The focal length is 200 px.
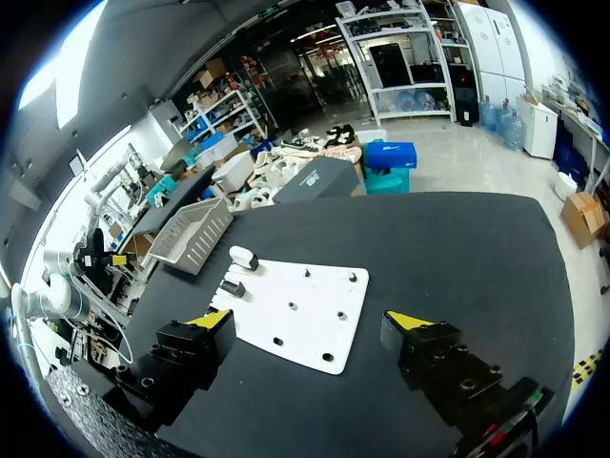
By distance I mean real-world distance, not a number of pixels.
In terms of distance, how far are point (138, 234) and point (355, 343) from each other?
2194 mm

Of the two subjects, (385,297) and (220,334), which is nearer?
(220,334)

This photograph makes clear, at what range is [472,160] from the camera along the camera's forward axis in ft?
4.450

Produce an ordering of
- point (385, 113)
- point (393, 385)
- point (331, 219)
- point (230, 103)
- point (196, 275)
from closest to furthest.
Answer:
point (393, 385)
point (331, 219)
point (196, 275)
point (385, 113)
point (230, 103)

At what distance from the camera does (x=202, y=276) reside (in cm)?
46.9

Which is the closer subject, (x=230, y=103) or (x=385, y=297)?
(x=385, y=297)

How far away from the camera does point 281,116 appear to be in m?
3.555

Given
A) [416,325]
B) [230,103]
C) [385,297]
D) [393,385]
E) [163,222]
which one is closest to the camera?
[416,325]

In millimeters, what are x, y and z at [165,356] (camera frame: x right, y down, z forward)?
(-57, 46, 55)

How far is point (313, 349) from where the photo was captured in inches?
9.52

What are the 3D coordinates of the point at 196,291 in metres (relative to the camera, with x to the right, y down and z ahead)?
(-0.281, 0.130, 0.436)

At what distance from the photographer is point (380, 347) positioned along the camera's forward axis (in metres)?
0.215

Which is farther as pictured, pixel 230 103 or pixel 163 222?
pixel 230 103

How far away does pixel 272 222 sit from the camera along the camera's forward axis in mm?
488

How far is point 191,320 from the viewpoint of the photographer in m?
0.378

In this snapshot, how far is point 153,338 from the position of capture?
38.6 cm

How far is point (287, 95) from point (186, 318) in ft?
14.537

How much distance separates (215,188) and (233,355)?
1.543 metres

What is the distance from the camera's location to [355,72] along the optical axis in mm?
2628

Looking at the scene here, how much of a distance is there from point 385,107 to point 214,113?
129.67 inches

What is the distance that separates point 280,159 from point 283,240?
904 mm

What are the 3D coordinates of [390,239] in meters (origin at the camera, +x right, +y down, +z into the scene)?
(0.136, -0.001, 0.318)

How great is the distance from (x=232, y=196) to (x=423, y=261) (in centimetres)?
184.7
